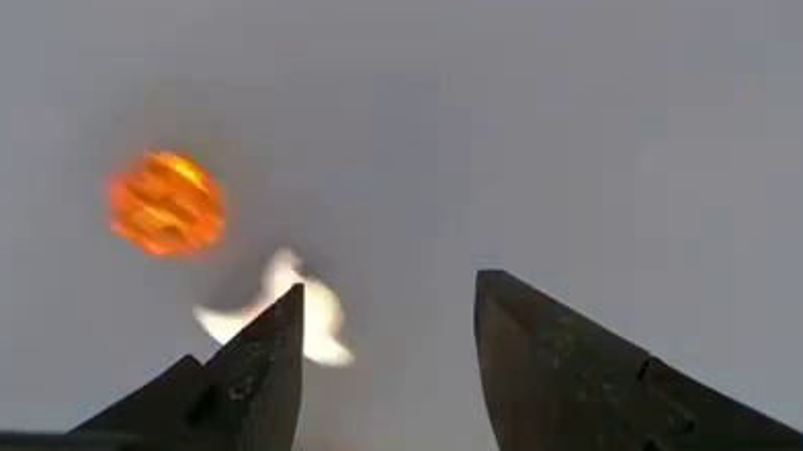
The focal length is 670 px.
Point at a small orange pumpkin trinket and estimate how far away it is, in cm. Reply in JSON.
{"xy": [164, 197], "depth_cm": 14.9}
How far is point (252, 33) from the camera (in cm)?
14.9
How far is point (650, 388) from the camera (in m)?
0.066
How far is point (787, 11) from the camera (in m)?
0.163
